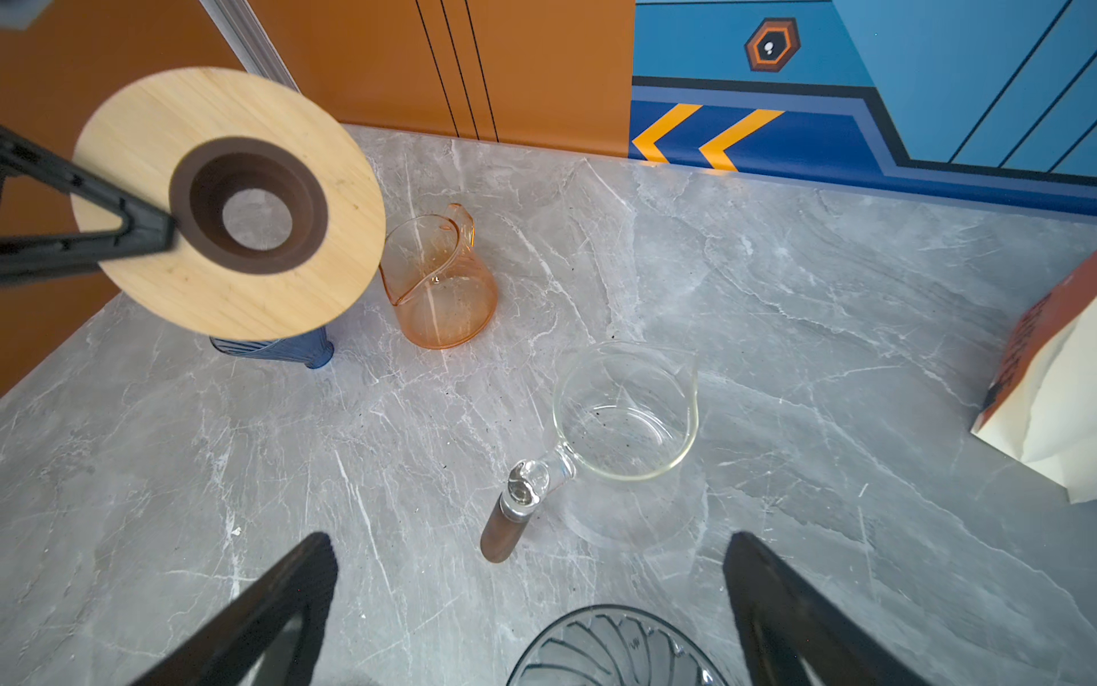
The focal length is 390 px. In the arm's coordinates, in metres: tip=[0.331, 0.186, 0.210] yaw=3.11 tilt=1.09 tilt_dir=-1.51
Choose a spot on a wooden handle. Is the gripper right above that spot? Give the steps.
Wooden handle: at (504, 533)
Going straight down, the gripper lands at: (581, 595)
Offset right in the image ~ -0.037 m
Offset up in the image ~ 0.024 m
Image right, in the arm's axes = (cos(yaw), sin(yaw)) = (cos(3.11), sin(3.11)) = (-1.000, 0.032)
Image up, in the arm's axes = (-sin(yaw), cos(yaw)) = (-0.032, -1.000)
Move = offset right * image right + offset up * image up = -0.037 * (-1.000, 0.032) + 0.024 * (-0.032, -1.000) = (0.036, -0.025) m
New position = tip + move = (0.331, 0.186) + (0.036, -0.025) = (0.367, 0.161) m
Distance to move = sqrt(0.036**2 + (-0.025)**2) = 0.044 m
Lined up (within 0.02 m)? 0.044 >= 0.02, so no
